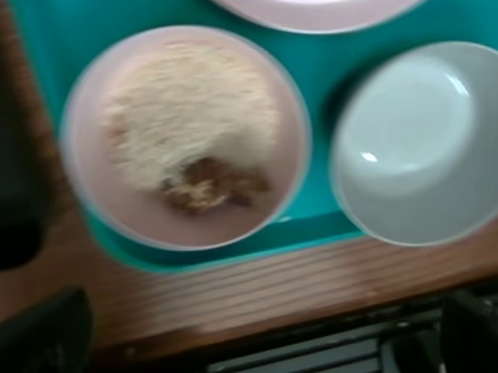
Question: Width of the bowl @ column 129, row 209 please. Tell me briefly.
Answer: About 124 millimetres across.

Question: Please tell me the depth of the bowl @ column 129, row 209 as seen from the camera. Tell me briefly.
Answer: I'd estimate 243 millimetres.

